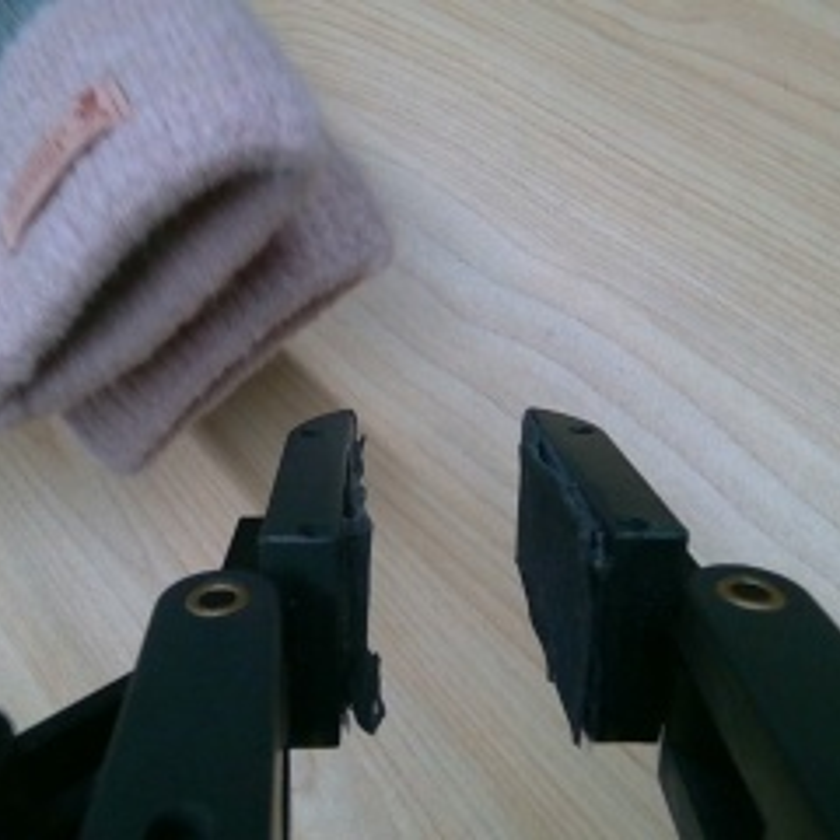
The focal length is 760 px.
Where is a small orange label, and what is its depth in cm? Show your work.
Location: (103, 106)
Edge pixels: (0, 226), (117, 87)
Size in pixels = √((117 − 0)² + (226 − 87)²) = 182 px
Actual size ≈ 3.1 cm
Depth = focal length × actual size / size in pixels = 760 × 3.1 / 182 = 12.9 cm
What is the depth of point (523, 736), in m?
0.165
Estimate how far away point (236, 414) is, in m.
0.209
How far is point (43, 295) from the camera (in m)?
0.122
